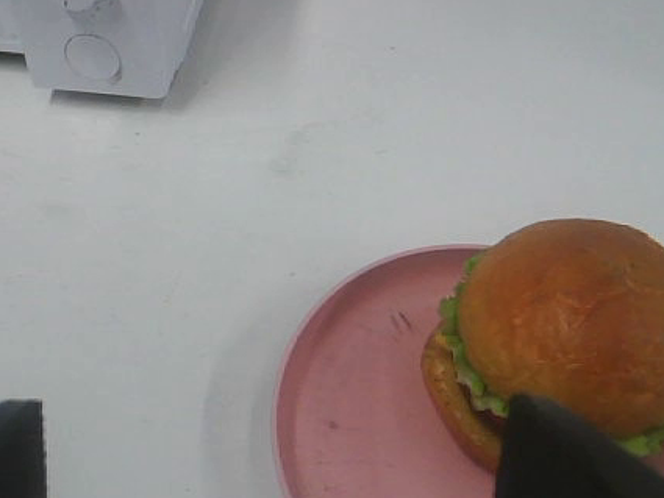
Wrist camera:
The z-distance from the camera to the pink plate near [358, 455] is 374 millimeters.
The distance from the pink plate near [358, 455] to the spot at [535, 119] is 296 millimeters.
Relative to the camera, the spot at [660, 300] sits at a depth of 321 millimeters.
Between the spot at [80, 392] and the spot at [542, 473], the one that comes first in depth is the spot at [542, 473].
From the viewpoint of this photo, the spot at [41, 362] is 398 millimeters away.
